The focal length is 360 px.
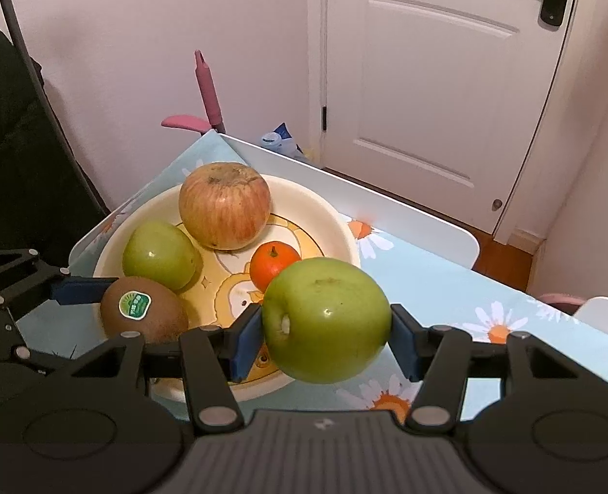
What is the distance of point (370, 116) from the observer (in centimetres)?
124.6

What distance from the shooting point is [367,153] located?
1376 mm

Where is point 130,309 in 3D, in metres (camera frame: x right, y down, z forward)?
(-0.105, 0.039, 0.200)

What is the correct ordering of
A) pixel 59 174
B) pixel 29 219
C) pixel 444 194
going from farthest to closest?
pixel 444 194
pixel 59 174
pixel 29 219

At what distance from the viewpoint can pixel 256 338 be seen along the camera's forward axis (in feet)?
0.405

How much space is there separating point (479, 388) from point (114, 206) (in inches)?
33.46

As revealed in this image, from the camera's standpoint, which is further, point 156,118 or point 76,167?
point 156,118

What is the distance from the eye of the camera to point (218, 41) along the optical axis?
0.834 meters

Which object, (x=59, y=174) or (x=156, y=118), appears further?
(x=156, y=118)

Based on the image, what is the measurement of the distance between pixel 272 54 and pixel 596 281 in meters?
1.089

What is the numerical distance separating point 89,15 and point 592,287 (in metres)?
1.154

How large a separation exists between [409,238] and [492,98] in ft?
2.978

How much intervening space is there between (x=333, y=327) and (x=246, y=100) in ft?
3.483

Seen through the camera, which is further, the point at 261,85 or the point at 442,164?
the point at 442,164

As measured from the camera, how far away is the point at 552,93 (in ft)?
2.587

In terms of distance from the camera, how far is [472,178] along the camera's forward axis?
117.4 centimetres

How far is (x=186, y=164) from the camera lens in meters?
0.323

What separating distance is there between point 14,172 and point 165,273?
1.262 ft

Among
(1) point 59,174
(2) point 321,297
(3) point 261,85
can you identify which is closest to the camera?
(2) point 321,297

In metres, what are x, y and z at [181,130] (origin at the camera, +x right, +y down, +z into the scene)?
(-0.329, -0.303, 0.887)

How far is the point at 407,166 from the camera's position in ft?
4.299

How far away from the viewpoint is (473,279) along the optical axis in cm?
27.2

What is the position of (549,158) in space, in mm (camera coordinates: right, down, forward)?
(776, -272, 930)
